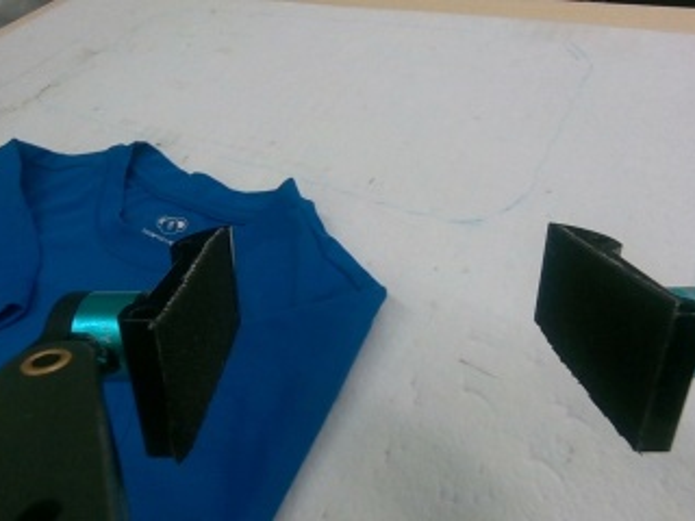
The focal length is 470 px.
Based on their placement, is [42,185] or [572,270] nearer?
[572,270]

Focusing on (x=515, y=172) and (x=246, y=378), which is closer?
(x=246, y=378)

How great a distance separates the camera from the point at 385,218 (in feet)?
0.754

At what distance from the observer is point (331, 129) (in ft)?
0.943

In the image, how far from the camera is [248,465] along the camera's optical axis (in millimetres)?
155

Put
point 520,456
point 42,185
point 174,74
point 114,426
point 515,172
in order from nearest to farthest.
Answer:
point 520,456, point 114,426, point 515,172, point 42,185, point 174,74

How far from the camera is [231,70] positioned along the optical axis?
36.2 centimetres

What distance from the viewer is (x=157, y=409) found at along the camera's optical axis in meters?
0.072

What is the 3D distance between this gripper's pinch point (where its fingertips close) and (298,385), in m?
0.073

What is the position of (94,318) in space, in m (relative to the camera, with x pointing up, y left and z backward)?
(-0.010, 0.042, -0.077)

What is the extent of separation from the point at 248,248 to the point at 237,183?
2.54 inches

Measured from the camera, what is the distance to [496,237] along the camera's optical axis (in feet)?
0.689

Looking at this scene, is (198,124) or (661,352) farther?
(198,124)

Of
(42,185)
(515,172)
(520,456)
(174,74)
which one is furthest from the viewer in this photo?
(174,74)

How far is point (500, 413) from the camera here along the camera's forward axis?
16.0cm

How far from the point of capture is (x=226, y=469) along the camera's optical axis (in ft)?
0.511

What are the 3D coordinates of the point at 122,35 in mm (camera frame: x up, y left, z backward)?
(220, 220, -455)

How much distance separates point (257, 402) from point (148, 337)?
107 mm

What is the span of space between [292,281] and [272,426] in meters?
0.062

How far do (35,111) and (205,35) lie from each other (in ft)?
0.510

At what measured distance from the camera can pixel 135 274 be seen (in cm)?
22.7

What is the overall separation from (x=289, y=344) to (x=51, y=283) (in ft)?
0.459

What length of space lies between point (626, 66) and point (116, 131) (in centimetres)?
33.5

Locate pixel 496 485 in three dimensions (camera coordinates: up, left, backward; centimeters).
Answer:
(-7.0, -4.6, -14.6)

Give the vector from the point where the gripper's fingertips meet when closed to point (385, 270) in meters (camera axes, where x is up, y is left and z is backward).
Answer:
(0.002, -0.010, -0.096)

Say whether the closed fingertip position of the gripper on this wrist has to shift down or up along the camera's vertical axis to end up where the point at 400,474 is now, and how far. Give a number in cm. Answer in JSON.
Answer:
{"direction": "down", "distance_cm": 6.3}

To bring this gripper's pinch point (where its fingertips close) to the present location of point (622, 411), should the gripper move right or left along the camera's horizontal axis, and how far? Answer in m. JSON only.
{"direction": "right", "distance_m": 0.040}
